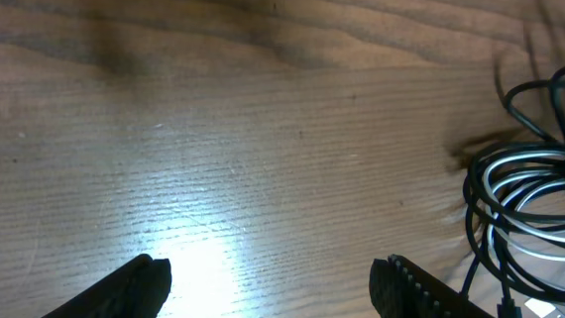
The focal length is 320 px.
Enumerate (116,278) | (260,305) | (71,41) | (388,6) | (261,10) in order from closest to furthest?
(116,278) → (71,41) → (261,10) → (388,6) → (260,305)

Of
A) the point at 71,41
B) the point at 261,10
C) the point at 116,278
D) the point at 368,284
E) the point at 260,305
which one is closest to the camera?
the point at 116,278

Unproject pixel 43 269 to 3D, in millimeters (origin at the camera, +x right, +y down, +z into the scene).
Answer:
(-118, 55, 153)

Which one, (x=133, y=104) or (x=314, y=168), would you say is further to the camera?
(x=314, y=168)

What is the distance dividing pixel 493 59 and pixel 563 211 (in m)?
0.177

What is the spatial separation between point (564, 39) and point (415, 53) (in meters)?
0.133

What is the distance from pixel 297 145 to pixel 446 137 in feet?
0.364

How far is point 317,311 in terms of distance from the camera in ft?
0.733

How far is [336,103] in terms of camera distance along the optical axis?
187mm

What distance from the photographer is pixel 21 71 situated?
0.130m

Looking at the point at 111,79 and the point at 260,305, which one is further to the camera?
the point at 260,305

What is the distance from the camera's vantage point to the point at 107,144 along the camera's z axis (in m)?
0.150

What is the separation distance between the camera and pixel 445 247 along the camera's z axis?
0.253m

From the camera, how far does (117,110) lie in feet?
0.483

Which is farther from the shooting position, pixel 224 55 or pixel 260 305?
pixel 260 305

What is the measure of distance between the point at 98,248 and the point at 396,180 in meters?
0.183

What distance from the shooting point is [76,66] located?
137mm

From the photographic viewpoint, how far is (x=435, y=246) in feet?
0.816

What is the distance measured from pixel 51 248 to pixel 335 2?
19.1 centimetres

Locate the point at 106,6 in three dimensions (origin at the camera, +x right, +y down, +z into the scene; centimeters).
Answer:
(-7.6, -6.6, 13.6)

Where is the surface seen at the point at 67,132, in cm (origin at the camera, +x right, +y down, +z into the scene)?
(-9.8, -1.2, 14.2)

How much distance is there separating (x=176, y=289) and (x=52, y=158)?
3.78 inches

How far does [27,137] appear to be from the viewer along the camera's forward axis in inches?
5.39
